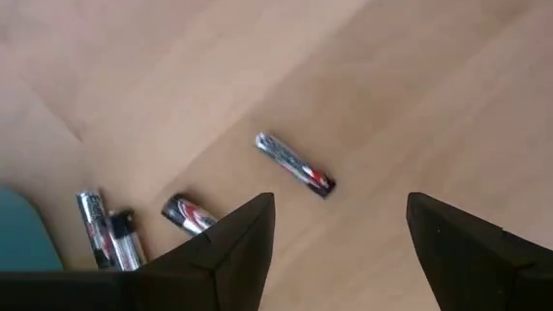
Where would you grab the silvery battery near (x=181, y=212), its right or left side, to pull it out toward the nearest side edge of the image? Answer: left
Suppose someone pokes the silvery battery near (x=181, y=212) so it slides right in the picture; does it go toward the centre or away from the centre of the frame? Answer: toward the centre
